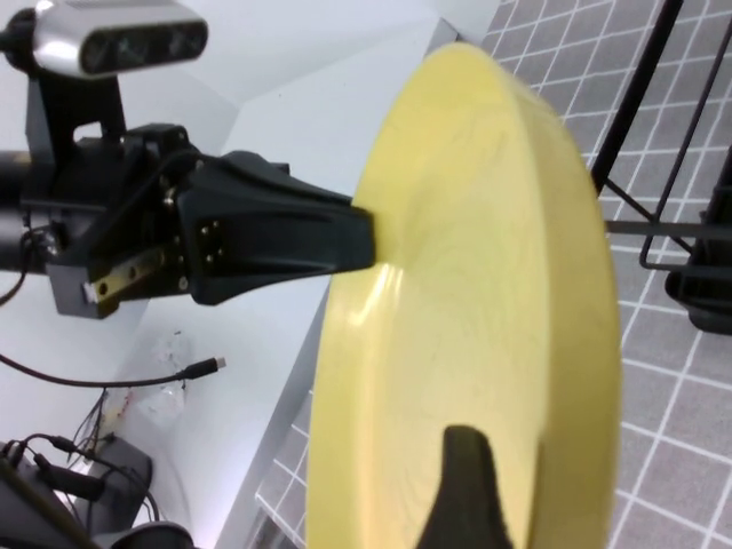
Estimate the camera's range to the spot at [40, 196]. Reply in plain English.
The depth is 10.4 inches.
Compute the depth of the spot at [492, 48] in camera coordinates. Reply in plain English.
Roughly 27.9 inches from the viewpoint.
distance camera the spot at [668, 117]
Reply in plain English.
Looks like 19.6 inches.
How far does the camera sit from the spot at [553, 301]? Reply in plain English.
4.5 inches.
